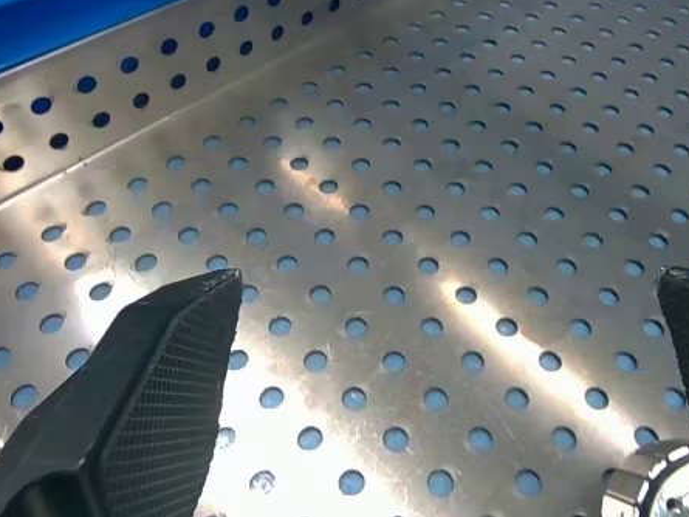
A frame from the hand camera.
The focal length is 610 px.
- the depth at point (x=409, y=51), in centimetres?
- Close to 27.3 centimetres.
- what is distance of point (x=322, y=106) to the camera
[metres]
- 0.250 metres, roughly.
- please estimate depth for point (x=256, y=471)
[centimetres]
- Somewhere near 17.0 centimetres.
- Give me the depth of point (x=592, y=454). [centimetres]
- I'd estimate 17.1 centimetres.
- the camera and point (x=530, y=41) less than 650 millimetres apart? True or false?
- true
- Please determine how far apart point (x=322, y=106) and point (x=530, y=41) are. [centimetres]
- Estimated: 11.0 centimetres.
